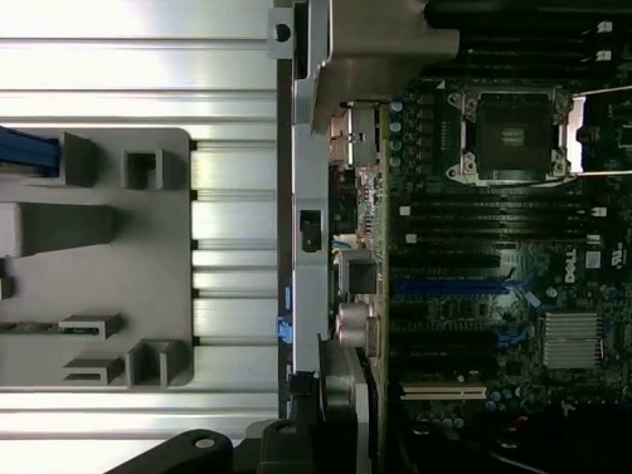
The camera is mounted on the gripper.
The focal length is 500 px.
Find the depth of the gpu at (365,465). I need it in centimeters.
approx. 11.7cm
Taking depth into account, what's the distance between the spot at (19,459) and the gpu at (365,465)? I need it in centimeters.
approx. 41.3cm
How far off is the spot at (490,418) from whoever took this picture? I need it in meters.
approx. 0.388m
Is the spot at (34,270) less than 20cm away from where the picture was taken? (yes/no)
no
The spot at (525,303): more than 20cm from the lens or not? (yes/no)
yes
